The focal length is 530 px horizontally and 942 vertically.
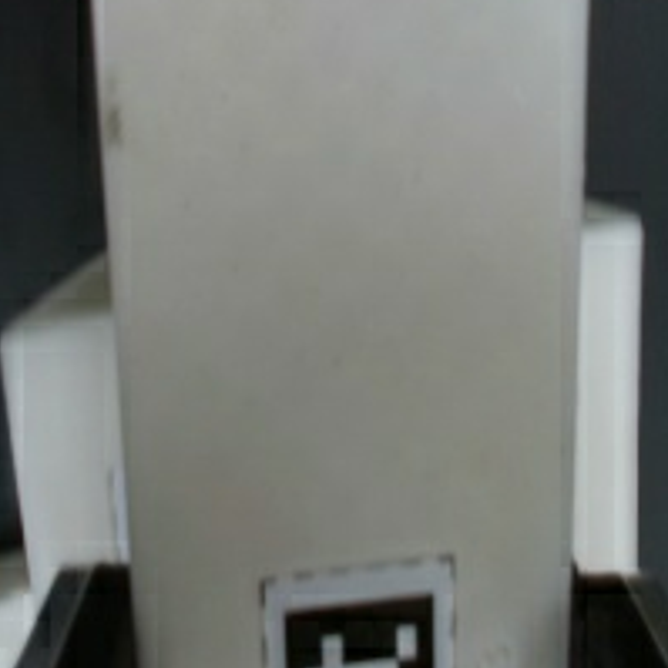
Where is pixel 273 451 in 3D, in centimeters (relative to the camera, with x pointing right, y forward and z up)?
(-0.8, 7.2, -0.9)

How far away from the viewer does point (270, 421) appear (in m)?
0.071

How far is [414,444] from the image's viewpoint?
0.239 ft

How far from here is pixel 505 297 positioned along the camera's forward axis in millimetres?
72

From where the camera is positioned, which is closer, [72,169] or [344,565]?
[344,565]

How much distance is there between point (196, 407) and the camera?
7.0cm

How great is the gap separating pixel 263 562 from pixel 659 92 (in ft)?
0.755

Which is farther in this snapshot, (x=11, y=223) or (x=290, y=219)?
(x=11, y=223)

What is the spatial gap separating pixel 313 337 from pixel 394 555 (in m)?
0.021

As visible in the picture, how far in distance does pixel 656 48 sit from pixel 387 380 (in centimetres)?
21.6

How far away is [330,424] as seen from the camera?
0.072 meters

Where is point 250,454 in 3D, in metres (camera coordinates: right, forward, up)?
(-0.011, 0.071, -0.009)

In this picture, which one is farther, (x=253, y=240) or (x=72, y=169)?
(x=72, y=169)

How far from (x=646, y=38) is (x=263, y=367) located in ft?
0.735

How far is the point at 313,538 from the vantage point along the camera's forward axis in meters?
0.073

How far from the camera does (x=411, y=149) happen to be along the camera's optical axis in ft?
0.226

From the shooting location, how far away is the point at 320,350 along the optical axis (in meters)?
0.071

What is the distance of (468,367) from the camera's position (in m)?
0.073

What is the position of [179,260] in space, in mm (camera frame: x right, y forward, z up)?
(-20, 68, 5)

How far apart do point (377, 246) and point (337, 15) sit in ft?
0.057
